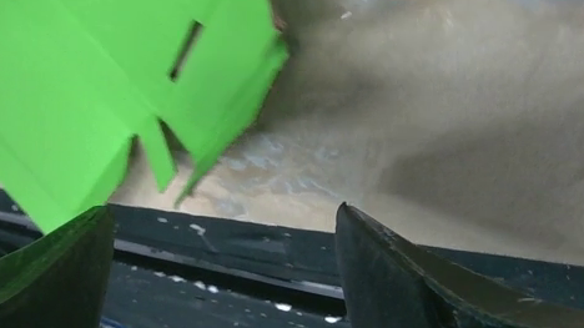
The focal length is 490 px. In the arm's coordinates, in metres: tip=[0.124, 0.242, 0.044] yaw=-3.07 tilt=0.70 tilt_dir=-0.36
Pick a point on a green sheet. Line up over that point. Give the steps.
Green sheet: pixel (46, 35)
Spot straight below the gripper: (286, 162)
Offset right in the image ≈ -0.126 m
Offset up in the image ≈ 0.020 m
Image right, in the arm's axes = (cos(yaw), sin(yaw)) = (cos(-3.07), sin(-3.07)) = (-0.997, -0.072)
Image up, in the arm's axes = (-sin(yaw), cos(yaw)) = (0.072, -0.997)
Move = offset right × image right + offset up × image up = -0.126 × (-0.997, -0.072) + 0.020 × (0.072, -0.997) = (0.127, -0.011) m
Goal = tip + move = (0.124, 0.242) + (0.127, -0.011) = (0.251, 0.231) m
Length of the move = √(0.127² + (-0.011)²) = 0.127 m
Lined up before the move (within 0.02 m)? 0.127 ≥ 0.02, so no
